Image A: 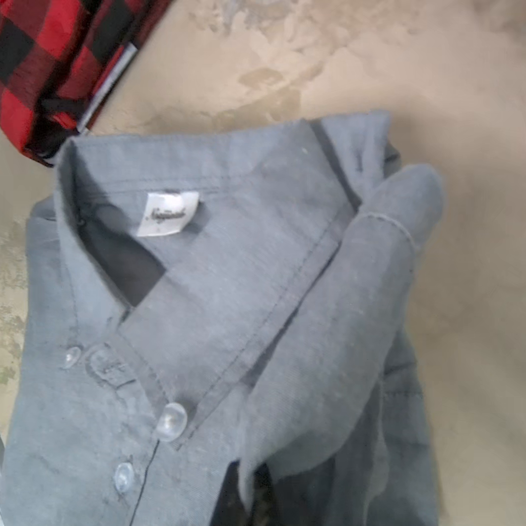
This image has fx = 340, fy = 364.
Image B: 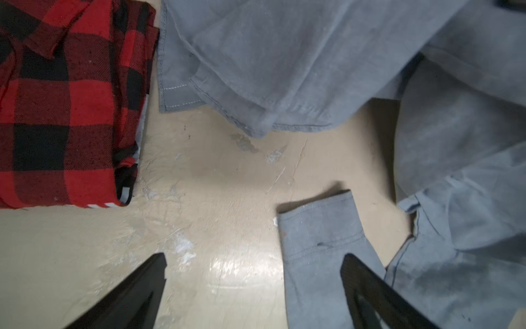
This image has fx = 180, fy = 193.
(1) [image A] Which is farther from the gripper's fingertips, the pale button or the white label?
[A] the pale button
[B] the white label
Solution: [B]
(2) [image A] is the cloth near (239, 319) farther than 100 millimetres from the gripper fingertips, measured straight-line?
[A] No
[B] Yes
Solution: [A]
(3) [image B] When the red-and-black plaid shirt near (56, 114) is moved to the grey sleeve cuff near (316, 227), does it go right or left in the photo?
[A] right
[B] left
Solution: [A]
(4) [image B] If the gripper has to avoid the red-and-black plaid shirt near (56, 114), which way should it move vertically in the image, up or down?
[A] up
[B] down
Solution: [B]
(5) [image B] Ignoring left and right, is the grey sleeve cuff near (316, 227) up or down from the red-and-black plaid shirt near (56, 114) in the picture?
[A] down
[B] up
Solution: [A]
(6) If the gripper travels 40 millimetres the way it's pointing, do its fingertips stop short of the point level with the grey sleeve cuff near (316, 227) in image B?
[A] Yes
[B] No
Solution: [A]
